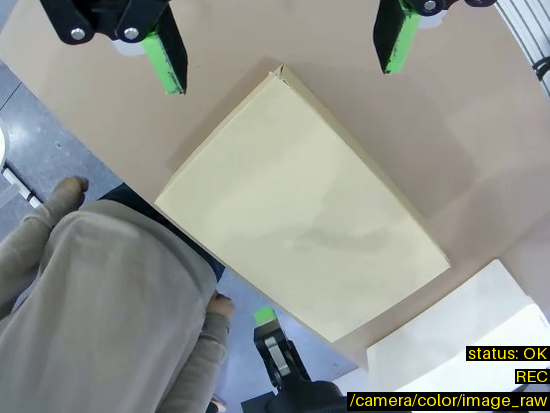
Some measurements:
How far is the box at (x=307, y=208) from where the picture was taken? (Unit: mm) about 419 mm
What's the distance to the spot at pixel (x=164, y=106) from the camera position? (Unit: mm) about 490 mm
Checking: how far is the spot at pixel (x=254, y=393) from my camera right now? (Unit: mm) about 2460 mm
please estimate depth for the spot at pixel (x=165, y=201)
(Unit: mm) about 423 mm
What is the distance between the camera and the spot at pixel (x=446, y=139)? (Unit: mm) about 491 mm
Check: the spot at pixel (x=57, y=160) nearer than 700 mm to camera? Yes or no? no
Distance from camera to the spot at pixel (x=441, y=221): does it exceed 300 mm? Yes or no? yes
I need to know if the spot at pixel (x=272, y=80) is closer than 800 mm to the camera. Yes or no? yes
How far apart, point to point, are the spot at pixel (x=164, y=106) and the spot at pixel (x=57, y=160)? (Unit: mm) about 1362 mm
